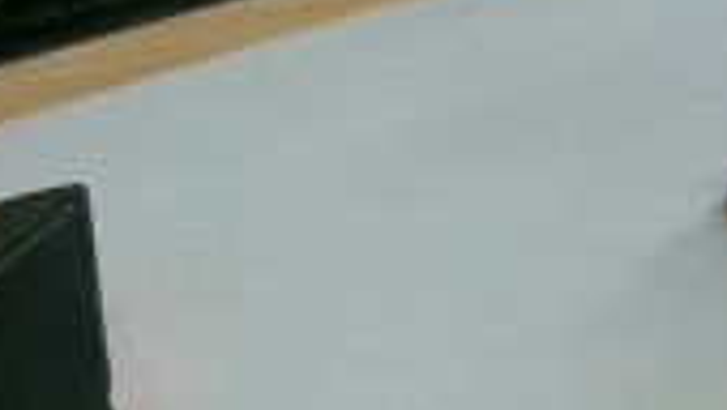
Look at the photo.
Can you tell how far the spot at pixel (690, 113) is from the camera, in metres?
Approximately 0.406 m.

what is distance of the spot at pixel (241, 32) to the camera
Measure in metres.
0.539 m, roughly.

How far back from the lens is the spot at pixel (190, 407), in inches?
It's about 11.6 in away.

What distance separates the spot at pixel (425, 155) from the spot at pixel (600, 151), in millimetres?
Straight line: 74 mm.

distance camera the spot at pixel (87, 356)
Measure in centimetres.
It's about 8.6 cm away.

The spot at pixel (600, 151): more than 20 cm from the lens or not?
yes

